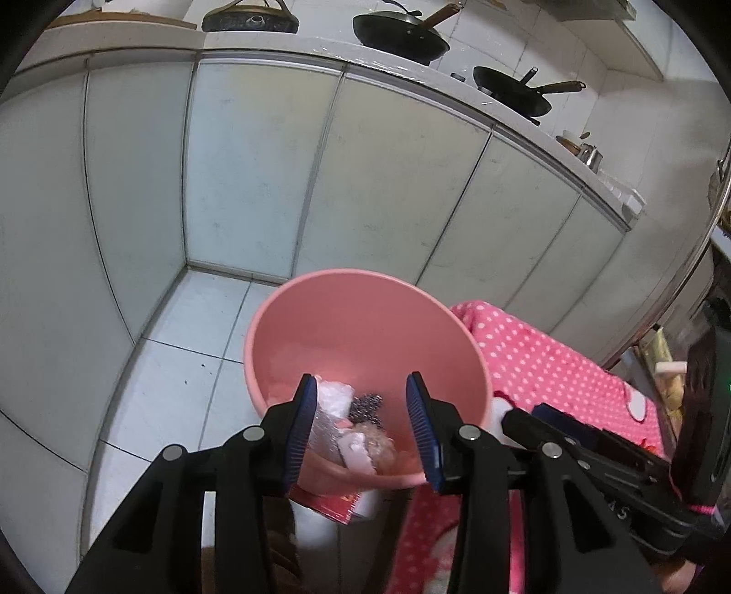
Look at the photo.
The distance between the lens and pixel 361,212 is 73.4 centimeters.
Seen from the camera, the white scrap at 359,452 lies at a depth of 29.8 centimeters.
The camera sees the red packet at 338,502 at a depth of 32.4 centimeters.
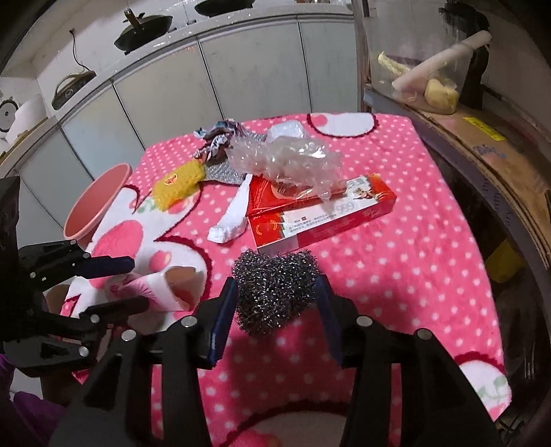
The distance between the lens and the steel wool scourer at 276,292 is 12.7 centimeters.
Seen from the camera, pixel 318,228 lies at a depth of 17.2 centimeters.
The camera sees the crumpled wrapper at 217,136 at a depth of 25.3 centimeters.
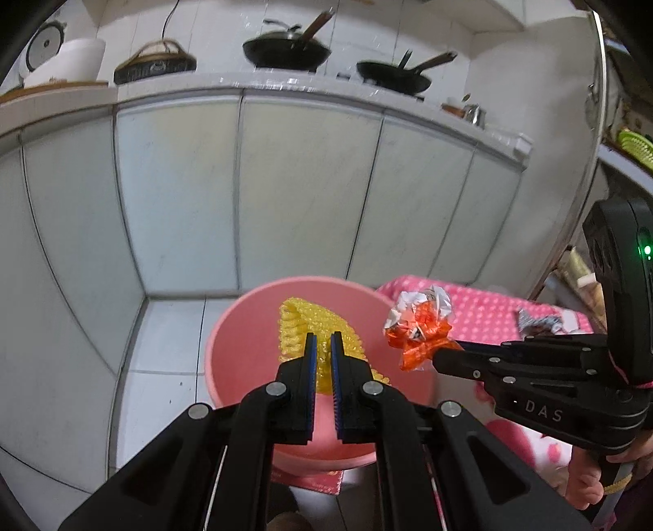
The distance between the lens and the bench at 285,84 is 49.1 centimeters.
Seen from the camera, the pink bin at 254,340 lies at a depth of 29.7 centimeters.
The camera sees pixel 163,171 at a depth of 54.8 centimeters.
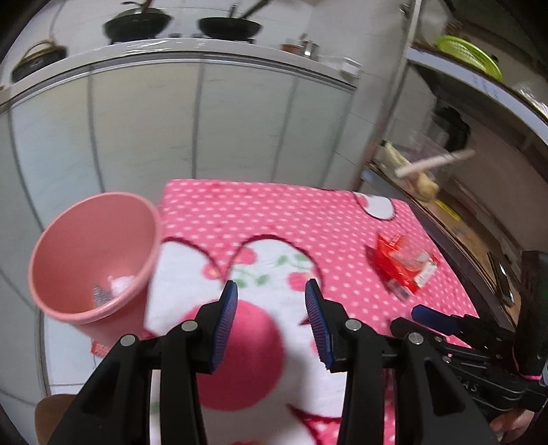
The distance between the lens and pixel 104,274 is 31.9 centimeters.
Seen from the camera, pixel 227,98 lies at a depth of 68.9 centimeters.
The camera sees the pink bin at 90,253 at a depth of 28.1 centimeters.
